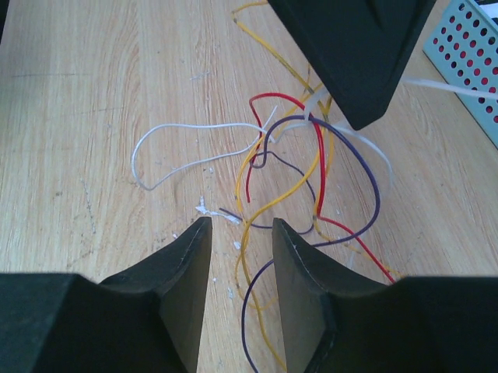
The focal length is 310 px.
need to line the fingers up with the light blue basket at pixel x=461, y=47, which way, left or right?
Looks like right.
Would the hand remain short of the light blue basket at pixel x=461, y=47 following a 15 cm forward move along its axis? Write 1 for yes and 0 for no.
1
